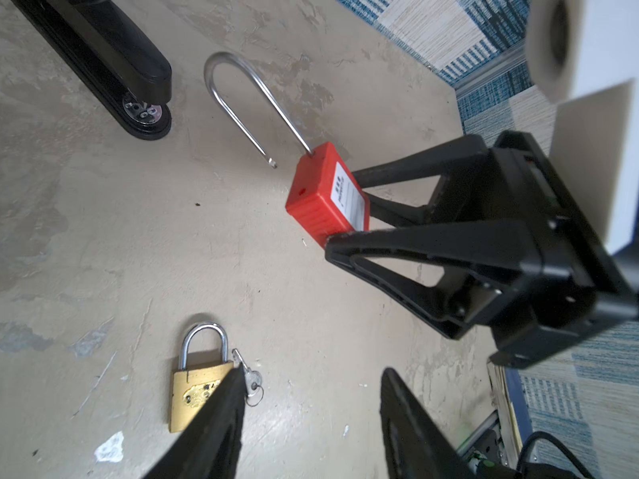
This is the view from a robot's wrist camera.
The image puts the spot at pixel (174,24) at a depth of 26.3 cm.
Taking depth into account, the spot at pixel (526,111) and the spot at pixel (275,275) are 73.7 cm apart.
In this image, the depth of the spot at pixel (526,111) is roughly 65.6 cm.
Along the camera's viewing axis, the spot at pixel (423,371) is 42.3 cm out.
